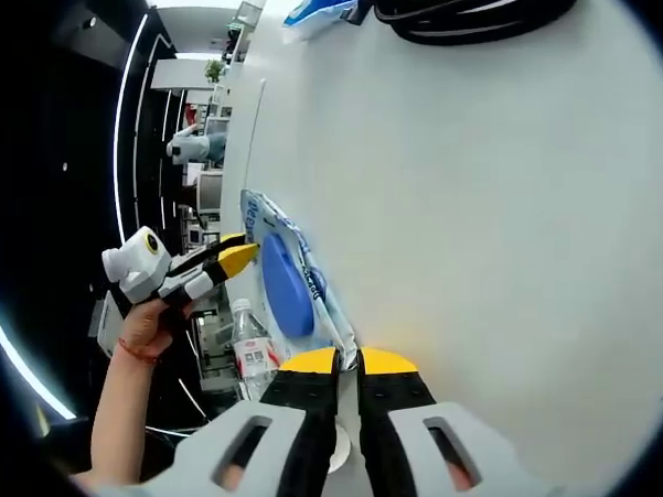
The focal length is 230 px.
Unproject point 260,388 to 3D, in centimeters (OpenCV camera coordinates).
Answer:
(-9.4, 18.2, 25.4)

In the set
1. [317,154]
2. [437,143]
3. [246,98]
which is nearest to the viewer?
[437,143]

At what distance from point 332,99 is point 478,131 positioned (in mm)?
104

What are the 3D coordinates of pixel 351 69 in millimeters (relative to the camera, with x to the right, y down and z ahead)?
(10, -107, 110)

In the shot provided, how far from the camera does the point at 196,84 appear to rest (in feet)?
12.540

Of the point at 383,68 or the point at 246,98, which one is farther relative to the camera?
the point at 246,98

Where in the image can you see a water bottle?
(248, 350)

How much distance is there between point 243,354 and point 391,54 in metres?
0.333

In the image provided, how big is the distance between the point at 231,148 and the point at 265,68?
0.375 meters

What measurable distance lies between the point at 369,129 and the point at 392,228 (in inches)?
2.03

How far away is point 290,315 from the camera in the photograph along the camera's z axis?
0.178 m

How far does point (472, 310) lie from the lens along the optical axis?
66mm

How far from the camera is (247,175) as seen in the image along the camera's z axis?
1.206ft

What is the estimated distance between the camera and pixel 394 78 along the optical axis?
84 mm

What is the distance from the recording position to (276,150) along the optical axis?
8.99 inches

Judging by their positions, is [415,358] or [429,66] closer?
[429,66]

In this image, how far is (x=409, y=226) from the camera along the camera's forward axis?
8.9 centimetres

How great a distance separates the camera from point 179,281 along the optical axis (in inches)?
8.75

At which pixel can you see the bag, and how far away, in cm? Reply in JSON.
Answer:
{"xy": [319, 309], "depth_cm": 14.4}
